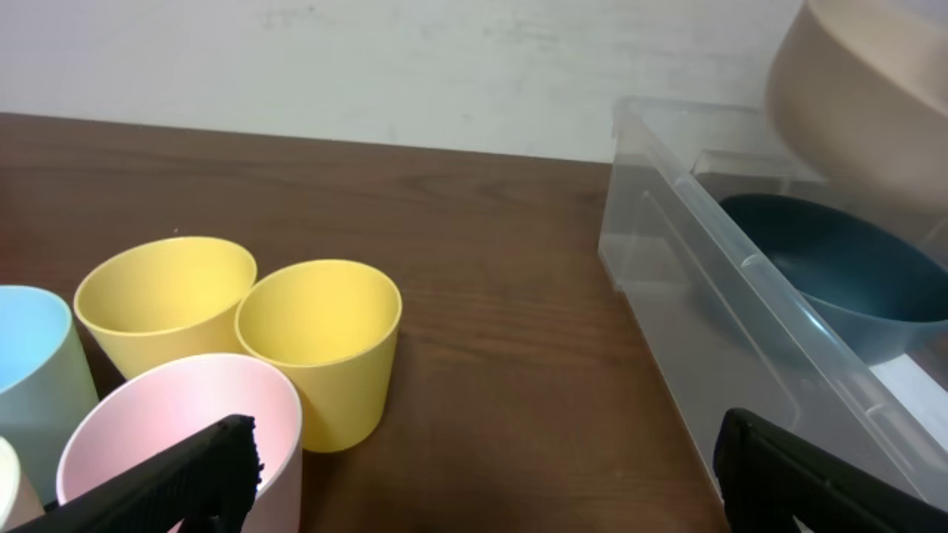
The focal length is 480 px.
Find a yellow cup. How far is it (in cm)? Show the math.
Pixel: (320, 311)
Edges: (290, 266), (379, 416)
Size in the image = √((379 - 290)² + (416 - 266)²) = 174 px
Physical size ≈ 9.5 cm
Distance = focal length × physical size / size in the image = 480 × 9.5 / 174 = 26.2 cm
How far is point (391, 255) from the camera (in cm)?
41.7
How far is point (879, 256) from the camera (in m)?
0.379
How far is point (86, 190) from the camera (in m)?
0.448
